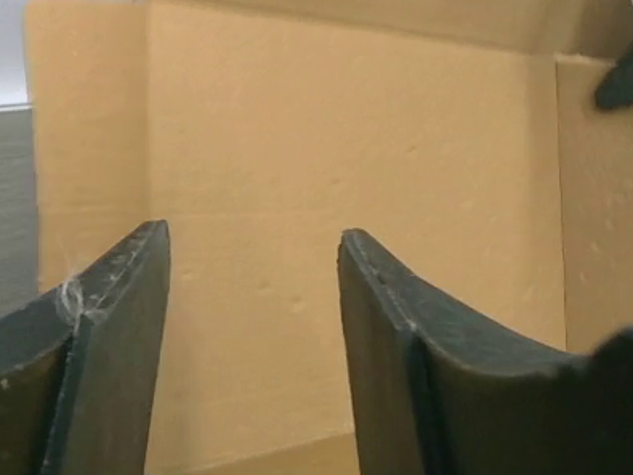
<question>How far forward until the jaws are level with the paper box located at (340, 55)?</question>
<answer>roughly 5.7 inches</answer>
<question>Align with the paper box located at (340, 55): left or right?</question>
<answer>right</answer>
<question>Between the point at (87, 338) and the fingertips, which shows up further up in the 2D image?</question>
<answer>the fingertips</answer>
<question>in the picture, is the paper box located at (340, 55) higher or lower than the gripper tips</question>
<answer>higher</answer>
